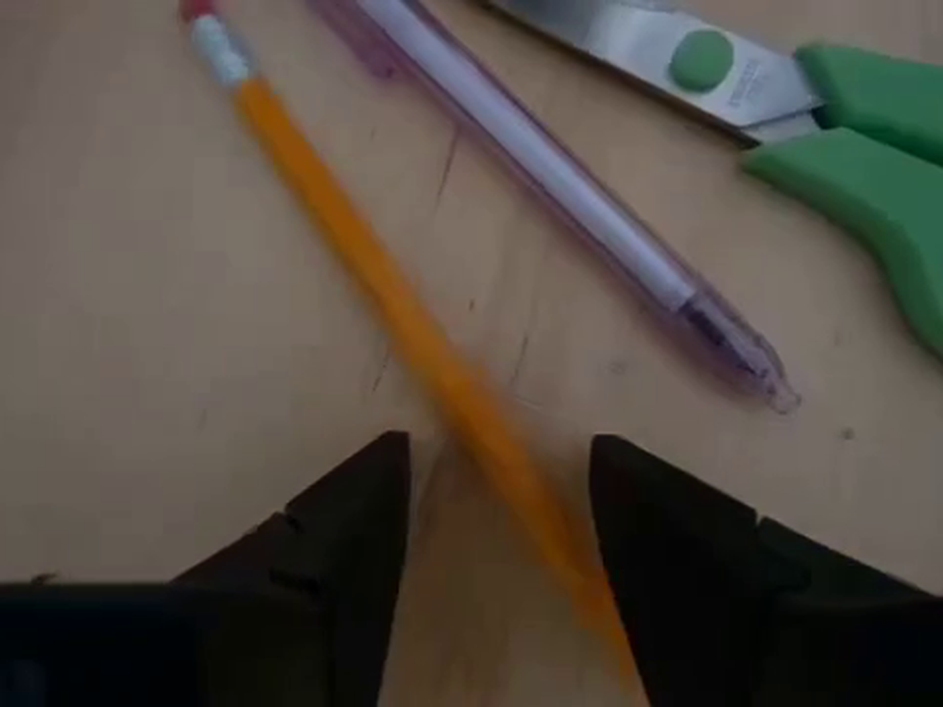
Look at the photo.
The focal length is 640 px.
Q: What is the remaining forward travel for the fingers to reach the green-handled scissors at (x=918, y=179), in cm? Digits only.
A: 2.2
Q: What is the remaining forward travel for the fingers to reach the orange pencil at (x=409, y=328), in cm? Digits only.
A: 1.4
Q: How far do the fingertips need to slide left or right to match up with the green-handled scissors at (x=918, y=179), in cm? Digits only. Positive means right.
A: +7.5
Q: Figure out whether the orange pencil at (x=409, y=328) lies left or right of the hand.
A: left
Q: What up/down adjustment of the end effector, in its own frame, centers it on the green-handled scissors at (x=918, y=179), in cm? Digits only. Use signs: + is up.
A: +4.7
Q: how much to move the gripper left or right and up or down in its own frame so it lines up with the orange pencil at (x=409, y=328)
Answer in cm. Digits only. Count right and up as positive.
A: (-1.7, +2.1)
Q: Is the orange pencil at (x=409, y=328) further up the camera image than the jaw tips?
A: yes
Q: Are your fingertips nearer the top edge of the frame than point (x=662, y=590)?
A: yes
